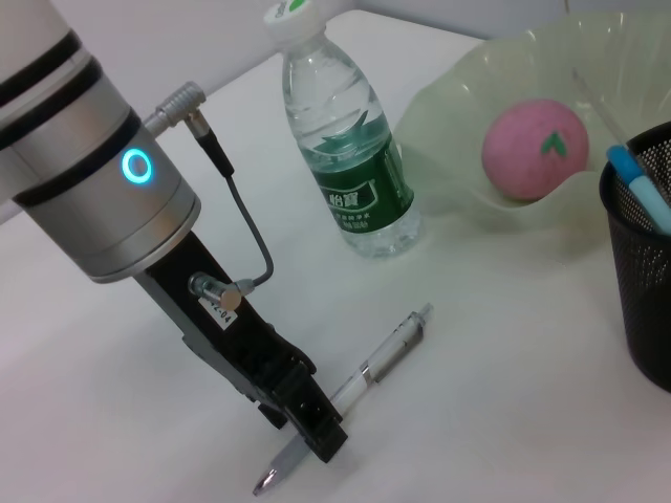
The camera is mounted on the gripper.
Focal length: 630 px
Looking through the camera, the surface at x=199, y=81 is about thirty-one inches away.
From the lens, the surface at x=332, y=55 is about fifteen inches away.
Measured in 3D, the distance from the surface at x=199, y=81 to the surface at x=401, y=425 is twenty-three inches.
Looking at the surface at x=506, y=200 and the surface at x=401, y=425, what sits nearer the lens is the surface at x=401, y=425.
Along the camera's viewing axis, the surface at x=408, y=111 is nineteen inches out.
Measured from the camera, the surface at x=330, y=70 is fifteen inches away.
